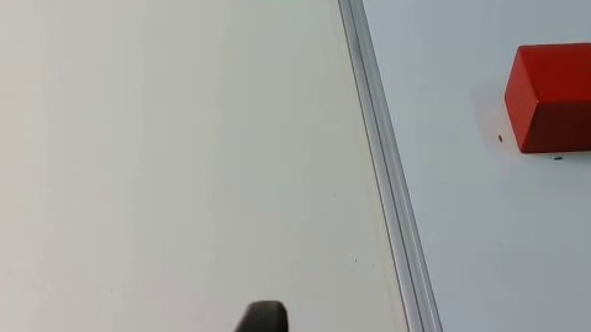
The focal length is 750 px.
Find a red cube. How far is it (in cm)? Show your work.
Location: (562, 96)
Opposite edges: (560, 45), (563, 152)
Apparent size = sqrt((563 - 560)**2 + (152 - 45)**2) = 107 px
Actual size ~ 6.8 cm
Depth = focal length * actual size / apparent size = 750 * 6.8 / 107 = 47.7 cm
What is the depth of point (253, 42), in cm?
56.1
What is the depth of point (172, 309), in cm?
41.8
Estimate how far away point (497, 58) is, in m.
0.54
